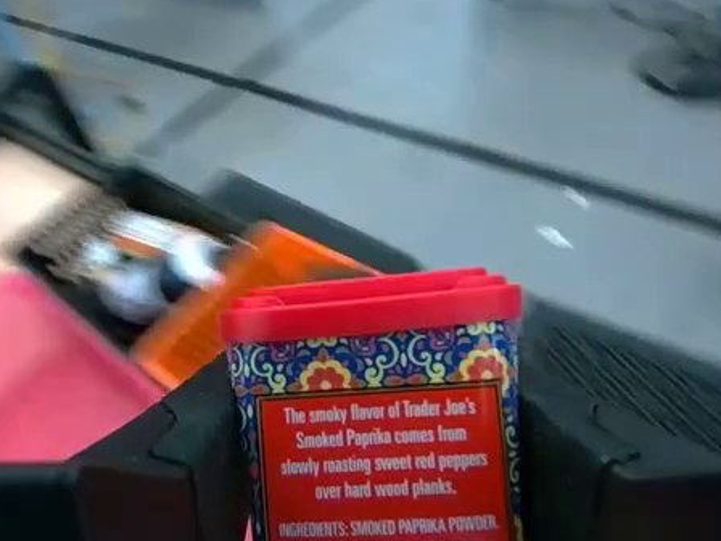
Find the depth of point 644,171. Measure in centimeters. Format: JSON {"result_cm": 155.6}
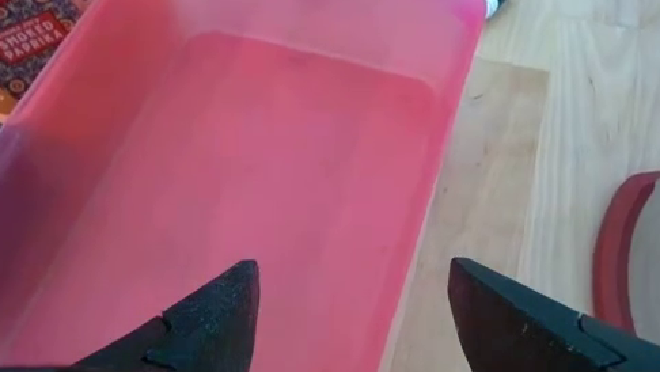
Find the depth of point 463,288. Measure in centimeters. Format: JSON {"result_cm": 9.7}
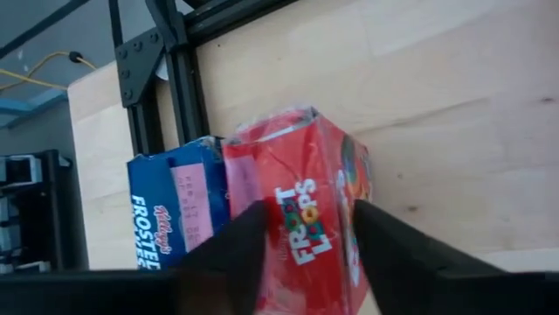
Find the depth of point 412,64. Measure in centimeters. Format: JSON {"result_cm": 19.1}
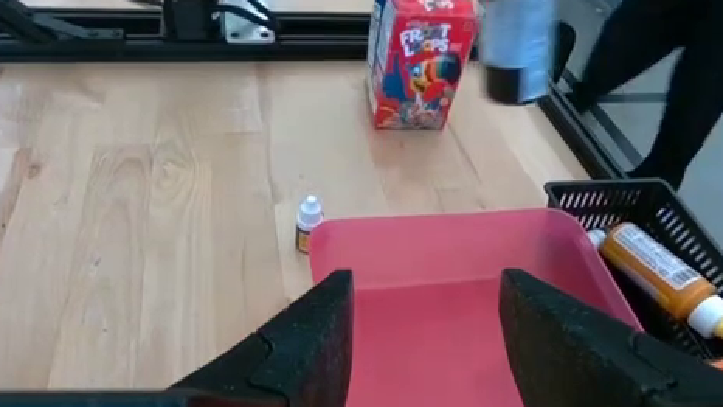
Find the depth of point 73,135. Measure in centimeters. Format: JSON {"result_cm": 43.2}
